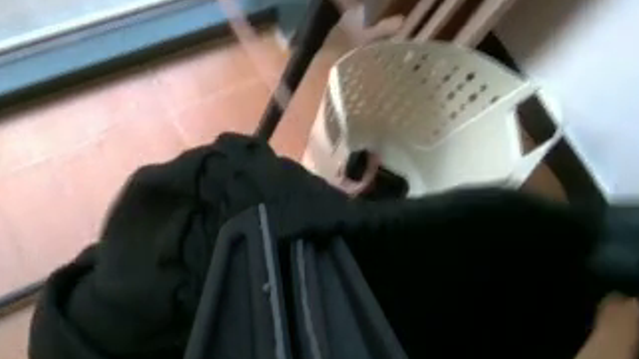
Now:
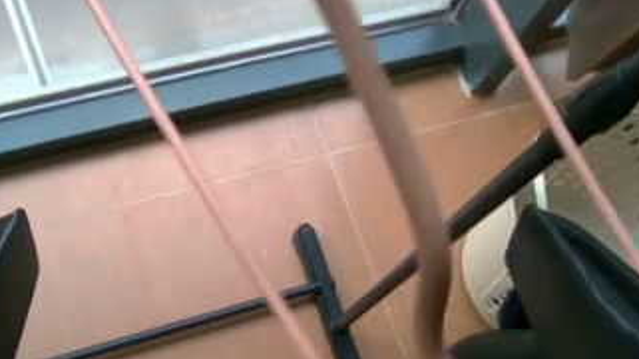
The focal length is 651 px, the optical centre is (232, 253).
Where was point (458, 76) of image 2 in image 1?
[276, 32]
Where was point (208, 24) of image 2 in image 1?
[41, 6]
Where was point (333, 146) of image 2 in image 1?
[175, 104]
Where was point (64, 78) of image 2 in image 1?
out of view
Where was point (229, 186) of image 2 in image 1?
[85, 150]
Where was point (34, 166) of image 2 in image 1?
out of view
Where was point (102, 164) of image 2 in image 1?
out of view
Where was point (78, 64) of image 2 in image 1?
out of view
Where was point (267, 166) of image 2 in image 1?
[117, 128]
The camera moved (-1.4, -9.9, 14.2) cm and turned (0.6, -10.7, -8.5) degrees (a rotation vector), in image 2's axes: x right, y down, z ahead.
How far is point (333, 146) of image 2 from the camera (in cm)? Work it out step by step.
Same point in image 1: (175, 104)
Lens distortion: small
Corrected for the turn = (175, 104) rotated by (-0.6, 10.7, 8.5) degrees = (319, 113)
Shift in y = 113 − 146 = -33 px
Pixels from centre = 113 − 253 = -140 px
Depth = (focal length × move down − pixels from centre × move ahead) / shift = (651 × (-9.9) − (-140) × 14.2) / (-33) = (-6444.9 − (-1988)) / (-33) = -4456.9 / (-33) = 135.1 cm
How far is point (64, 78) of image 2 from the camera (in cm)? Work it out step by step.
Same point in image 1: out of view, so can't triangulate
Depth ≈ 127.6 cm
